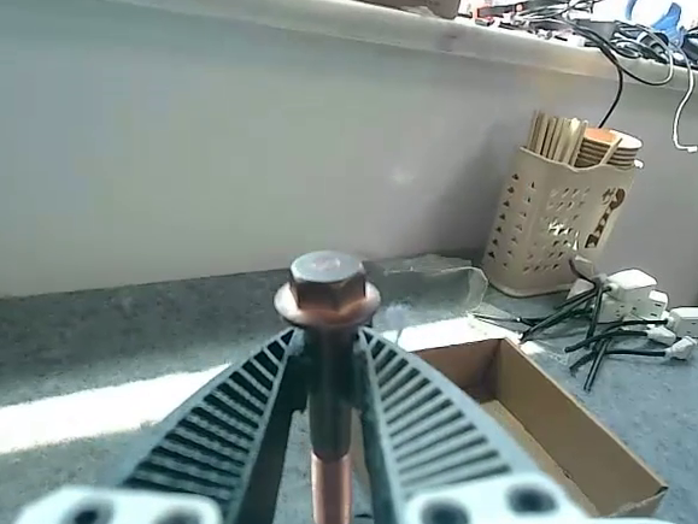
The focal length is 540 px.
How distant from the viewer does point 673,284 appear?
95.4 centimetres

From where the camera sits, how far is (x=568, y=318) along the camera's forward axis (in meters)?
0.614

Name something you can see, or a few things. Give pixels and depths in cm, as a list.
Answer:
- white wall [141, 146]: 44.9 cm

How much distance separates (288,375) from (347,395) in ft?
0.046

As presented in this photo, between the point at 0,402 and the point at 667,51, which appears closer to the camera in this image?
the point at 0,402

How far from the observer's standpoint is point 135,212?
0.470 metres

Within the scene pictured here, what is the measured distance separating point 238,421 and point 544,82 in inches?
25.33

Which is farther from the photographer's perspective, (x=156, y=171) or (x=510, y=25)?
(x=510, y=25)

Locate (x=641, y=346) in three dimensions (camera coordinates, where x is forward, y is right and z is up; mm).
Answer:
(586, 312, -90)

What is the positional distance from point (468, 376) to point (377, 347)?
1.159ft

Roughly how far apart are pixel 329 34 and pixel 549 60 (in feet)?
0.845

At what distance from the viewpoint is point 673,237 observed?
88.7 centimetres

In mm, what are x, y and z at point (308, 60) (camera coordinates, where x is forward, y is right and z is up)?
(484, -37, 180)

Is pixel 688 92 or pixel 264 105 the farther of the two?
pixel 688 92

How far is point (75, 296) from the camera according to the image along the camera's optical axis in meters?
0.487

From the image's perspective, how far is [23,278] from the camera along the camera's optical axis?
1.459ft

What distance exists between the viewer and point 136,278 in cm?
49.9

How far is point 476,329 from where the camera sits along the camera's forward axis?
56.5 cm
